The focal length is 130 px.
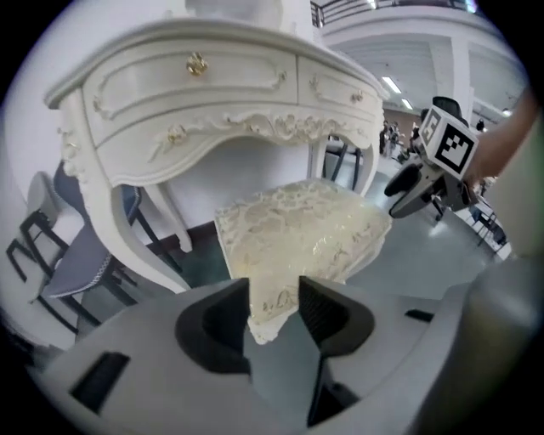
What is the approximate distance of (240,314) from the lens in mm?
78

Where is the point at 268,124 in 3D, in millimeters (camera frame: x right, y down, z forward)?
(-8, -187, 221)

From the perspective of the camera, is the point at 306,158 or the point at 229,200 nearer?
the point at 229,200

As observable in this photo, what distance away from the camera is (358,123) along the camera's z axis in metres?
0.305

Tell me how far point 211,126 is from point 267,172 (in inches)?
23.01

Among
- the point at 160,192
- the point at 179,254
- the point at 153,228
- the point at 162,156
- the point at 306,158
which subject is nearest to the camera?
the point at 162,156

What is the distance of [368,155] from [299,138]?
0.414 meters

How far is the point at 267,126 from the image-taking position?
22.2 cm

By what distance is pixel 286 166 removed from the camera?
0.773 meters

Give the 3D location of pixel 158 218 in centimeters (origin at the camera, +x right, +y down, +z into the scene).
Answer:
(-57.3, 0.1, 52.4)

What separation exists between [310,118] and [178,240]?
817 millimetres

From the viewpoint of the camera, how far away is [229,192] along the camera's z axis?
2.267ft

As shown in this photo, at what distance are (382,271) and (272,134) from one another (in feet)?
2.571

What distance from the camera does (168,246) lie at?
2.038 ft

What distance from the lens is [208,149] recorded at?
0.195m

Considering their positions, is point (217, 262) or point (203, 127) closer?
point (203, 127)

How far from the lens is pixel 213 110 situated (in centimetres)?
16.0

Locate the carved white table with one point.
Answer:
[195, 93]
